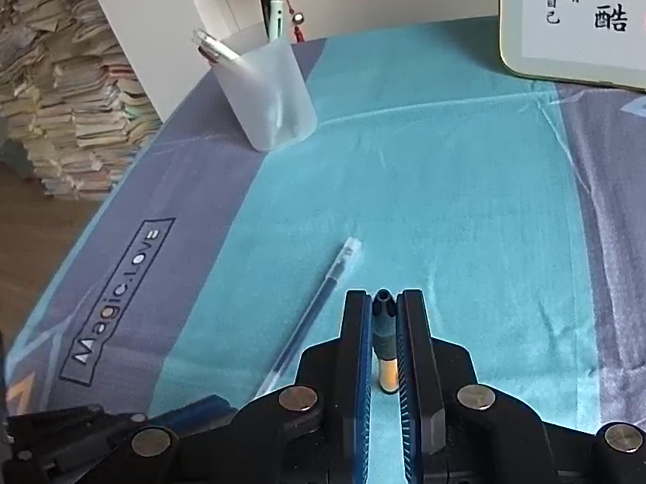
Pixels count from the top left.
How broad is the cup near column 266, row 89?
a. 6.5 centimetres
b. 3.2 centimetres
a
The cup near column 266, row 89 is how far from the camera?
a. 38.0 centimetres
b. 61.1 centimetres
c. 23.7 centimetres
a
